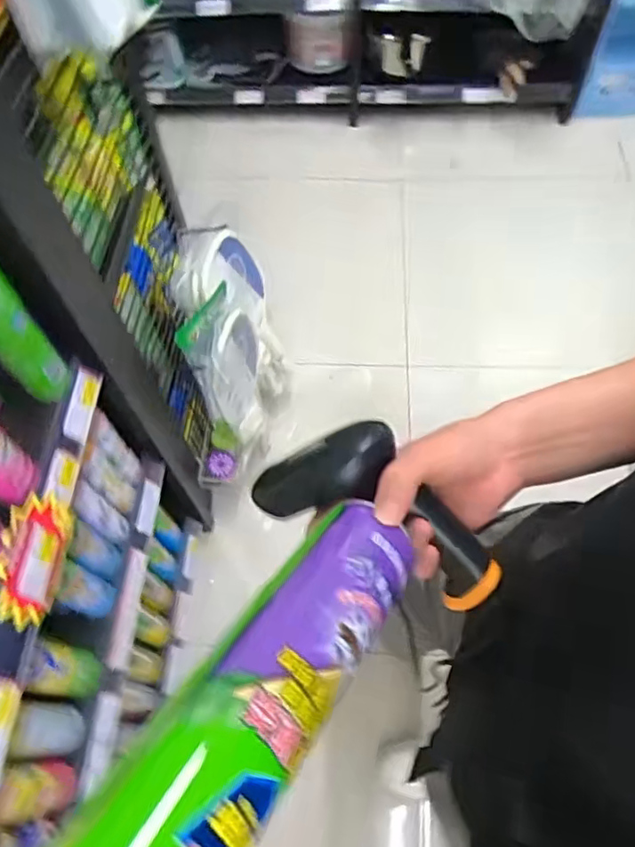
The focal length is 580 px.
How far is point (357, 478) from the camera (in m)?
0.372
